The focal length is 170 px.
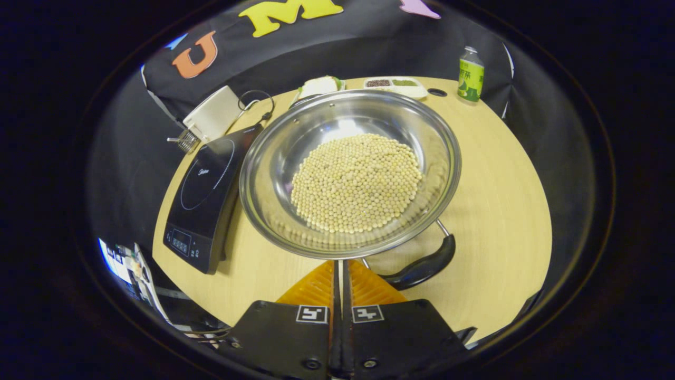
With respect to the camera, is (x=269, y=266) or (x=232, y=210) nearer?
(x=269, y=266)

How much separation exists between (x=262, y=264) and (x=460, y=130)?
44.0cm

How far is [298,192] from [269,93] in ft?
2.206

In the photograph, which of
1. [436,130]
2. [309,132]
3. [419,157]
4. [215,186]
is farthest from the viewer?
[215,186]

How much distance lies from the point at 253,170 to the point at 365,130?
15.9 centimetres

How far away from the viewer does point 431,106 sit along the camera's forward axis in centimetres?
30.0

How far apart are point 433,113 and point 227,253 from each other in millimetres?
390

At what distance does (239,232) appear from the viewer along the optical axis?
260mm

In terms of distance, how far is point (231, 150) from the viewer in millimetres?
308

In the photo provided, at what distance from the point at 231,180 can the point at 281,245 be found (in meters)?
0.208

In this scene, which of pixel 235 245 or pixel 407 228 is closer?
pixel 407 228

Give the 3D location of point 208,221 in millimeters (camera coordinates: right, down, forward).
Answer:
(-223, 54, 226)

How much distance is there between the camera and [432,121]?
15.0cm

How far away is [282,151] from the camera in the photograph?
0.222 meters

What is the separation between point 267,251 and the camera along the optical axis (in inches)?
9.04

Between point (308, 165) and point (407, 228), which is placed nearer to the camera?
point (407, 228)

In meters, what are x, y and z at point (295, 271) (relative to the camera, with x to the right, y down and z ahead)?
(-0.059, 0.118, 0.205)

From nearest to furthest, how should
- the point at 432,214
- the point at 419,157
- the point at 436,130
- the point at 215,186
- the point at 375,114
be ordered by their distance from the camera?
the point at 432,214
the point at 436,130
the point at 419,157
the point at 375,114
the point at 215,186

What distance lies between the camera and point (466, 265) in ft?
0.488

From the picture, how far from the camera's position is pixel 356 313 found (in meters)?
0.062

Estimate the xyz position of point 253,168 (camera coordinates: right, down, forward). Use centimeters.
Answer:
(-10.6, -3.6, 19.0)

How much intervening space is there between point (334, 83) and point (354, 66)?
244mm

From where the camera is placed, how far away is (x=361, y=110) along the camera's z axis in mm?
206
